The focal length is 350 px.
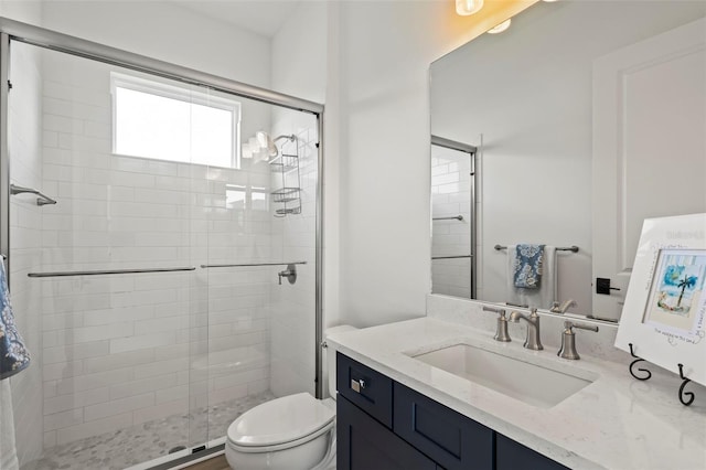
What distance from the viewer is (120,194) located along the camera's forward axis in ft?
6.49

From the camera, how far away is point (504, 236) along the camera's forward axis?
4.49 feet

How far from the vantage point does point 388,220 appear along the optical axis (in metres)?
1.88

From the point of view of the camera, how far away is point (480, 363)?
1.21 m

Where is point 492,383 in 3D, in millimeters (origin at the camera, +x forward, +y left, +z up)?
(1162, -460, -489)

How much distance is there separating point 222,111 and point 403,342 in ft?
5.69

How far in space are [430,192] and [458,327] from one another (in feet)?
2.00

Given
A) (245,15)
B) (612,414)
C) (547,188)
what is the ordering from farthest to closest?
(245,15) > (547,188) > (612,414)

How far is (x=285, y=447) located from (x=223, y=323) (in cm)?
97

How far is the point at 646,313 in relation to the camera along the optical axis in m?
0.85

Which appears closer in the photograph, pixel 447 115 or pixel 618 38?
pixel 618 38

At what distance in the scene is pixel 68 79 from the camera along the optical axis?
1782 mm

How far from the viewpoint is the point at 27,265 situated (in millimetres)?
1644

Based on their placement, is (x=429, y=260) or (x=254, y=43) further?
(x=254, y=43)

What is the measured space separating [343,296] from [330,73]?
1447mm

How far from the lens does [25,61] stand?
1601 mm

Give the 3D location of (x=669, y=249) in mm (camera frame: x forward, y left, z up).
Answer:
(854, -766, -36)

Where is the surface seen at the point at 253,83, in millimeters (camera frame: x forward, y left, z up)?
(2914, 826, 1255)

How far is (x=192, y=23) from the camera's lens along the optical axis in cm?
266

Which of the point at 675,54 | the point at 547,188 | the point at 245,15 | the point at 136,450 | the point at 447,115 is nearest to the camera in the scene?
the point at 675,54

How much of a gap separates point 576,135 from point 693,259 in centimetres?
53

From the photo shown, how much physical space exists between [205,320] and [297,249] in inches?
27.5

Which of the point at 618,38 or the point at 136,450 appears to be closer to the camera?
the point at 618,38
